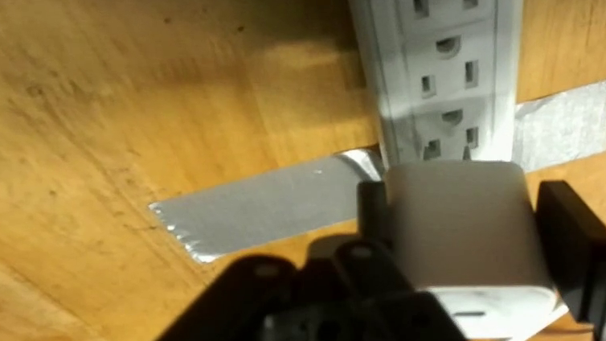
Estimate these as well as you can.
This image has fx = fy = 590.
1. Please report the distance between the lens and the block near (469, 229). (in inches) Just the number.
6.1
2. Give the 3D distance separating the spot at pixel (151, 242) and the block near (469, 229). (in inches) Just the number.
5.8
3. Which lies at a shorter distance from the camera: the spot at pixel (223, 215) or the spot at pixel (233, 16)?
spot at pixel (233, 16)
